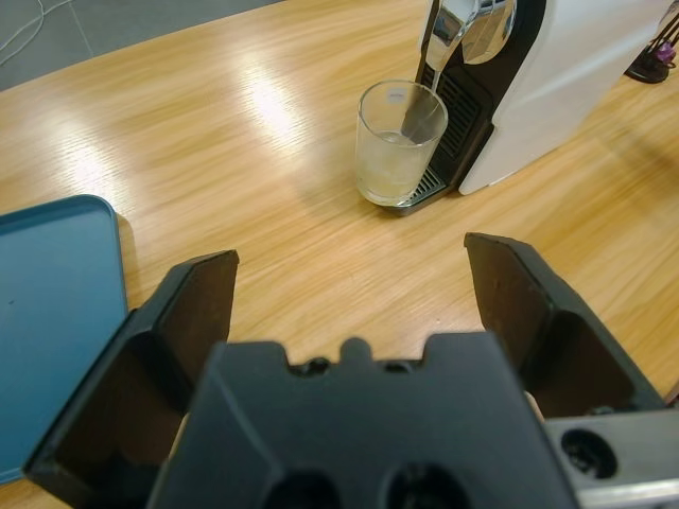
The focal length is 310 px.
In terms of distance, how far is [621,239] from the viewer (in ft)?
1.147

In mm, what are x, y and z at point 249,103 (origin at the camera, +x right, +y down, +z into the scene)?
(-119, -211, 388)

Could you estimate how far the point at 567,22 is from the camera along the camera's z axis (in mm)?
186

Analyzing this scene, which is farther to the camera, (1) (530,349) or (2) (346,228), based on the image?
(2) (346,228)

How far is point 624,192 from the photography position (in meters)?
0.377

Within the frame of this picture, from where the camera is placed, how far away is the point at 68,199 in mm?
301

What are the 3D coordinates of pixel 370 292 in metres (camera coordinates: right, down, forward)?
(0.023, 0.017, 0.302)

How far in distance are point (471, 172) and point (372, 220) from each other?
0.108 meters

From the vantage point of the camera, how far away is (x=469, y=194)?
356 millimetres

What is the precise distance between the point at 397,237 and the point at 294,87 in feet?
0.811

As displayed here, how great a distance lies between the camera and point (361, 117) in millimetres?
250

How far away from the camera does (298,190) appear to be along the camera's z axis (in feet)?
1.123

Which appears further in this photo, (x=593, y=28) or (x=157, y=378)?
(x=593, y=28)

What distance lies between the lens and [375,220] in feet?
1.097

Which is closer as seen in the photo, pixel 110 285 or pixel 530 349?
pixel 530 349

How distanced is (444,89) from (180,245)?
27.9cm

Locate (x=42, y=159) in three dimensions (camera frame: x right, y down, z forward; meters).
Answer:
(-0.330, -0.125, 0.334)

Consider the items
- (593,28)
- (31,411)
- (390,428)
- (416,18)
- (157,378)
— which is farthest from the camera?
(416,18)

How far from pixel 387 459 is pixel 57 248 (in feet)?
1.235

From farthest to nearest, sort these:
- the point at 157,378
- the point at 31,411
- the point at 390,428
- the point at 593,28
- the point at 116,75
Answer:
the point at 116,75, the point at 31,411, the point at 593,28, the point at 157,378, the point at 390,428

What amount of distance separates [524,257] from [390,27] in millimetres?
526

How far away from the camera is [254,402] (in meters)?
0.050

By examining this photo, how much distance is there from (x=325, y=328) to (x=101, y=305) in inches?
7.76
